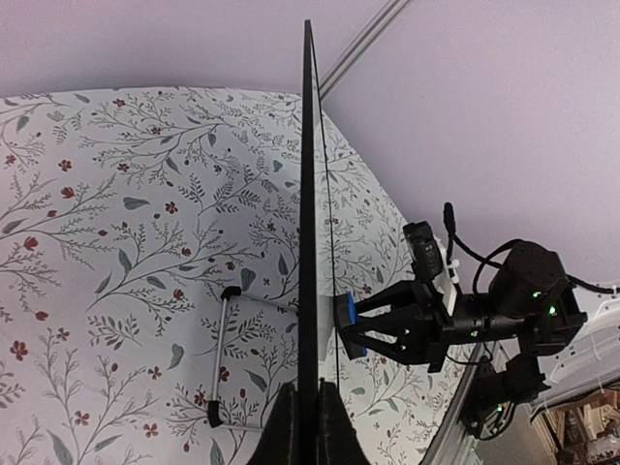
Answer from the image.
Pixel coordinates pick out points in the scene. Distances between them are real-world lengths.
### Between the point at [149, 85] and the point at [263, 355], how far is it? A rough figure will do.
Looks like 18 in.

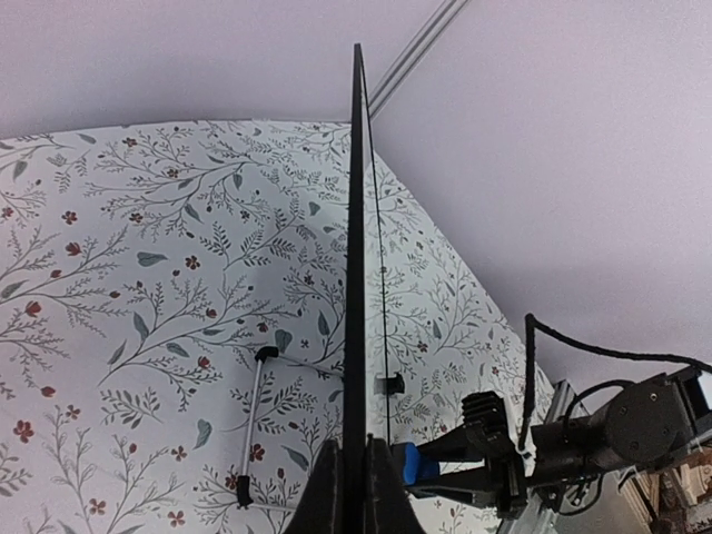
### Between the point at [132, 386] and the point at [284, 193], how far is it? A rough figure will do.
Looks like 13 in.

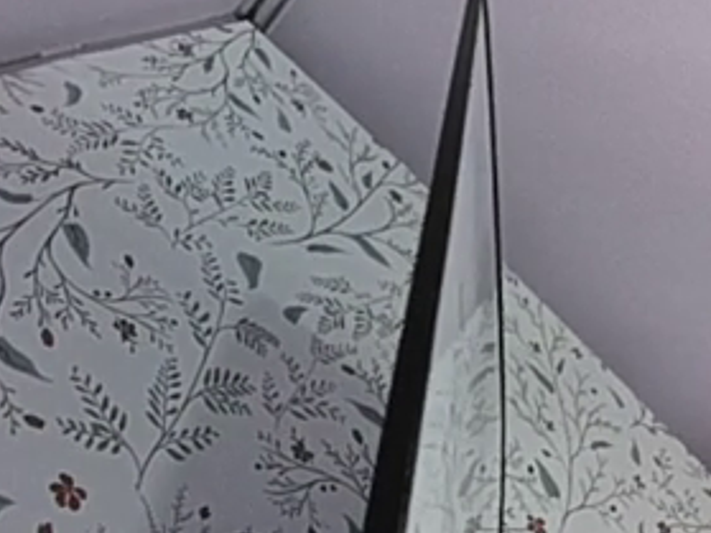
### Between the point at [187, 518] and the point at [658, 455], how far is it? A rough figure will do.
Looks like 19 in.

